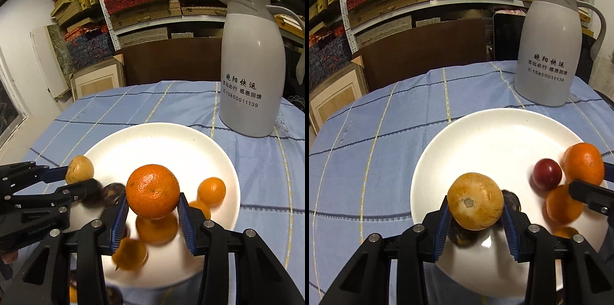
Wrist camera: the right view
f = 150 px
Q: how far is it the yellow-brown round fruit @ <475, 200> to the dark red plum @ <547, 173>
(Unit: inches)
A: approximately 4.1 in
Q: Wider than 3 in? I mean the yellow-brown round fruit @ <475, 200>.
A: no
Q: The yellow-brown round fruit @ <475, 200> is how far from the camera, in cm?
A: approximately 9.8 cm
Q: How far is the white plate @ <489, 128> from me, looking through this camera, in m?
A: approximately 0.233 m
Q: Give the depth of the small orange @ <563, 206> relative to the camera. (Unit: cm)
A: approximately 13.4 cm
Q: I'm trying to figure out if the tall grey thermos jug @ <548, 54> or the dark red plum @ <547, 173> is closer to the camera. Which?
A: the dark red plum
